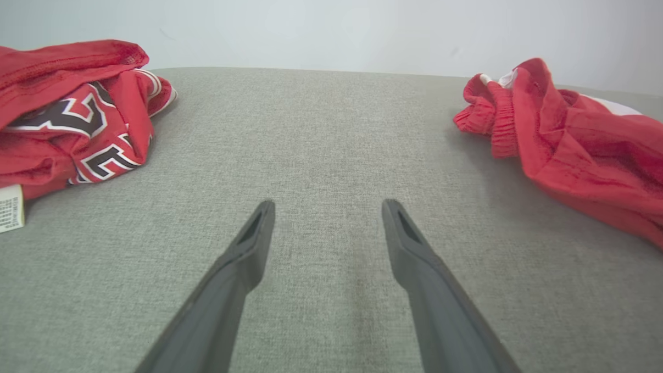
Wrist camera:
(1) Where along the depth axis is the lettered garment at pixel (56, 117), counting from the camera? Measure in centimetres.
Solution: roughly 17.6 cm
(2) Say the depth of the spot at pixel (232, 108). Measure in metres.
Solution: roughly 0.279 m
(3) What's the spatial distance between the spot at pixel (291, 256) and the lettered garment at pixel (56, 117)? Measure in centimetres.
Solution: roughly 19.1 cm
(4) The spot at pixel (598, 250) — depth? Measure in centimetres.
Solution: roughly 16.6 cm
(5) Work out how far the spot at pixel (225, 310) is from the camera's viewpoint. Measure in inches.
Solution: roughly 2.6 in
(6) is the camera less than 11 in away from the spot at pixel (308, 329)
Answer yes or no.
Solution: yes
